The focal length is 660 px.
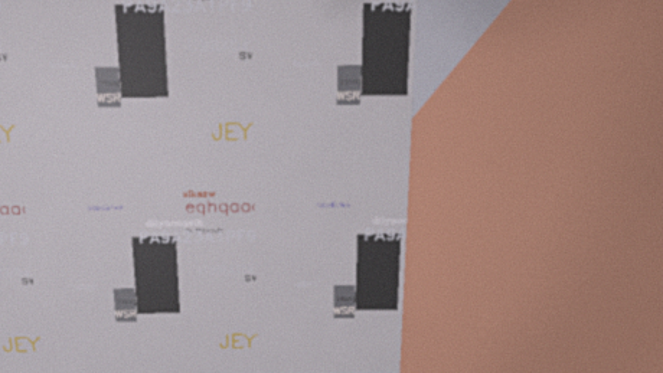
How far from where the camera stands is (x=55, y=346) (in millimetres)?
291

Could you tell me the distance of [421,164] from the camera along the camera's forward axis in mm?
280

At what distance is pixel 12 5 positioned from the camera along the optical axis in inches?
9.65

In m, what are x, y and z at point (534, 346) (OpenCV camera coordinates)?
(0.092, 0.073, 0.312)

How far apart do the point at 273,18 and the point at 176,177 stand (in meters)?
0.077

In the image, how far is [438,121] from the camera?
0.903 feet

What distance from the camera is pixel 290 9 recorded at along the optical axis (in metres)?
0.255

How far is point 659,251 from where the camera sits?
0.302 m

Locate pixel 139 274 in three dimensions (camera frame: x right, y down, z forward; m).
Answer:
(-0.084, 0.038, 0.284)

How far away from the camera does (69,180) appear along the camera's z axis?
10.57 inches

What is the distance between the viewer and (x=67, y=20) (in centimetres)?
24.9

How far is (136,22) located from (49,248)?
0.104 meters

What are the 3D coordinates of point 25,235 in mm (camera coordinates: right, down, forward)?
(-131, 21, 274)

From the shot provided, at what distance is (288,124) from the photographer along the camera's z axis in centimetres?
26.9
